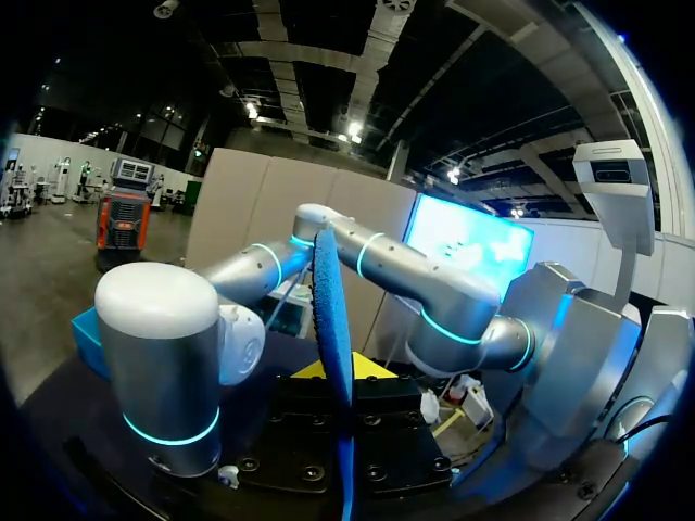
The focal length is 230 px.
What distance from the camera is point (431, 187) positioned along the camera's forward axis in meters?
7.360

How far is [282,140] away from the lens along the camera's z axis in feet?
22.694

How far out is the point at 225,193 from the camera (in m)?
2.259

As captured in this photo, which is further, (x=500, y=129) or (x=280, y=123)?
(x=280, y=123)

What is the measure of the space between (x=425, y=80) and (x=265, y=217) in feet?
13.860

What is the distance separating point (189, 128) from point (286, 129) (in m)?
3.448

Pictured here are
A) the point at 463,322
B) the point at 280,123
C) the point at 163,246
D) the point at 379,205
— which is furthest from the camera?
the point at 280,123

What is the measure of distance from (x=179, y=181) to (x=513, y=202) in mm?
11199

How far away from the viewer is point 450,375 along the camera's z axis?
0.346 metres

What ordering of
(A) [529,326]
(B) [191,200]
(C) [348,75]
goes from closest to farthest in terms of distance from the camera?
1. (A) [529,326]
2. (C) [348,75]
3. (B) [191,200]

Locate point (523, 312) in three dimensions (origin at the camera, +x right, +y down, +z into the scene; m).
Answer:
(0.429, 0.111, 0.423)

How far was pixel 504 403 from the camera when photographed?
37.9 cm

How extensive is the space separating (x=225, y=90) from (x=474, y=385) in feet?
29.314

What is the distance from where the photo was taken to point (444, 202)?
1749 millimetres

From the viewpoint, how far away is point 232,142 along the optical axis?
6.786 m

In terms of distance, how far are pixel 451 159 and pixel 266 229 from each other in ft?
20.294

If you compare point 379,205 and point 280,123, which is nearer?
point 379,205

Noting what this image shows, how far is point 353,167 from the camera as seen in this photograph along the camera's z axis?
7069 mm

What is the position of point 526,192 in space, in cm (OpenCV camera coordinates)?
(557.8, -227.2, 521.5)

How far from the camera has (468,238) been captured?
167.6 cm

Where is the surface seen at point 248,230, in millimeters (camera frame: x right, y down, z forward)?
(-1069, -387, 2335)

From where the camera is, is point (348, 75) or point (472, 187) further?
point (472, 187)

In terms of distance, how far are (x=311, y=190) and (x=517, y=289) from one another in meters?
2.068
